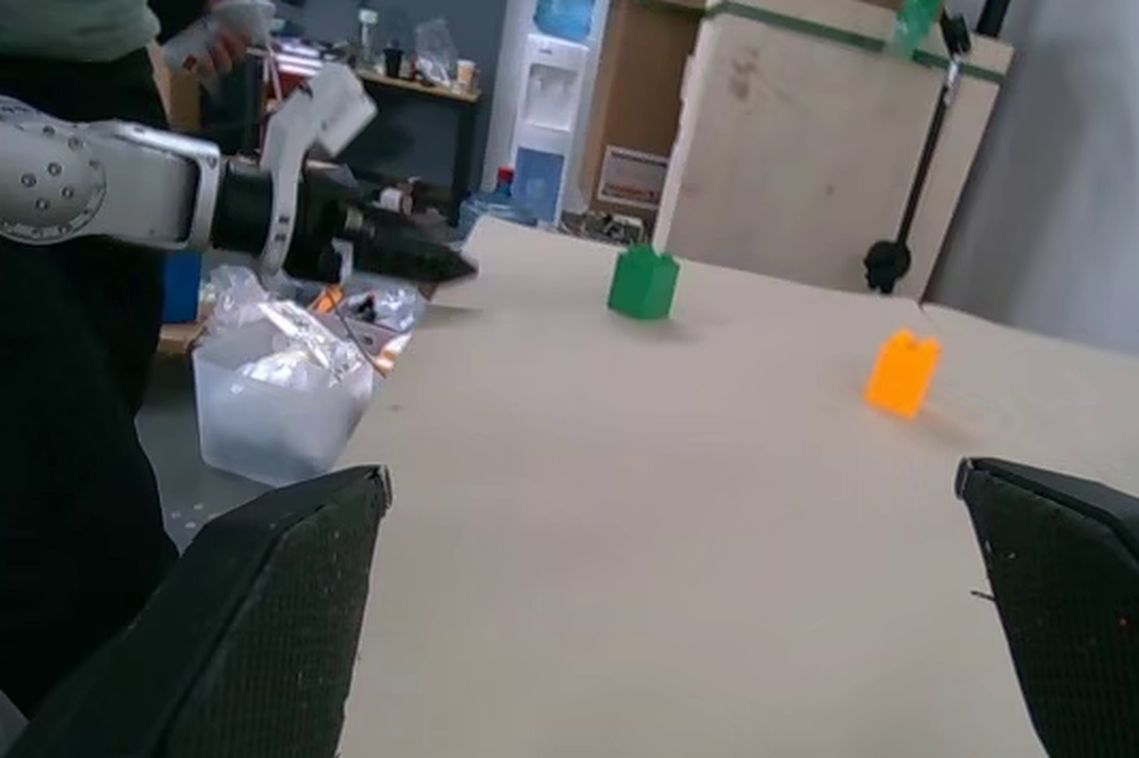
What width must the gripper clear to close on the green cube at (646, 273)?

4.0 centimetres.

